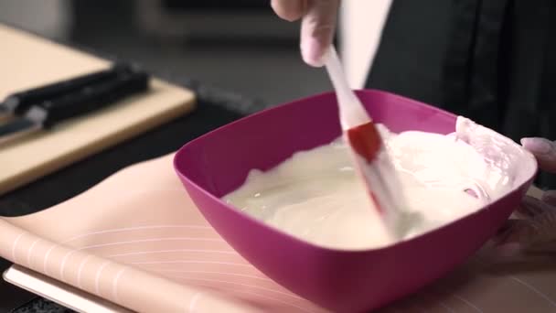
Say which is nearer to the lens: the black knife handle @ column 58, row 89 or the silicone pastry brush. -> Closer: the silicone pastry brush
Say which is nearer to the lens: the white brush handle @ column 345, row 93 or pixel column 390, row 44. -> Closer: the white brush handle @ column 345, row 93
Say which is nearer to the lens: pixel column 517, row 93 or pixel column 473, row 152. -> Closer: pixel column 473, row 152
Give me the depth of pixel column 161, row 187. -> It's 900 millimetres away.
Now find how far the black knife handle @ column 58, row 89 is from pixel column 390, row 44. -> roughly 331 millimetres
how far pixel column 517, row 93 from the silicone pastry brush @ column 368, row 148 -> Around 380 millimetres, point to point.
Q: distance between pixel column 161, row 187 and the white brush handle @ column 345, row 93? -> Straight line: 211 millimetres.
